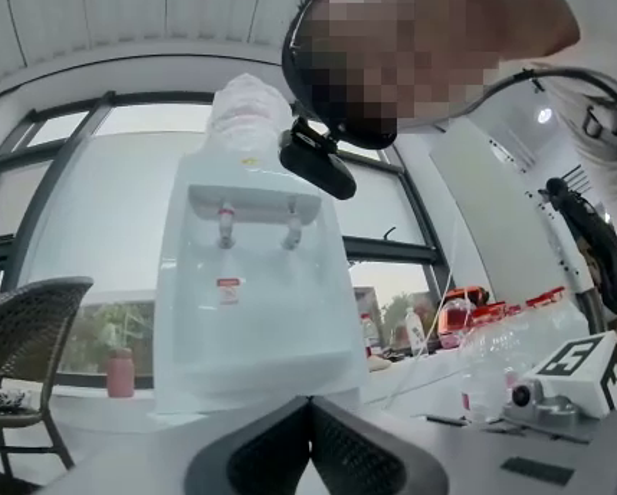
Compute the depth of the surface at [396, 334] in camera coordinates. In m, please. 1.15 m
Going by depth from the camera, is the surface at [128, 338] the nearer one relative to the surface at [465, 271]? yes
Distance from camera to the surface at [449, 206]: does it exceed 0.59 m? yes
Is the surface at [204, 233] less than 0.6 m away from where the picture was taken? yes
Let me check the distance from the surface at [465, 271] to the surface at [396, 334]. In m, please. 0.65 m
